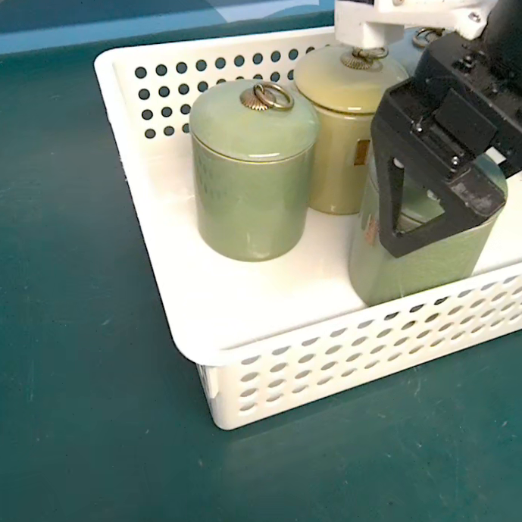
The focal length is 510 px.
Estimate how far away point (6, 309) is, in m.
0.307
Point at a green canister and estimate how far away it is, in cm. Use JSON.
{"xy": [255, 133], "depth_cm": 29.0}
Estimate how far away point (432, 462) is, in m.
0.274
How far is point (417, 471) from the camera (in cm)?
27.0
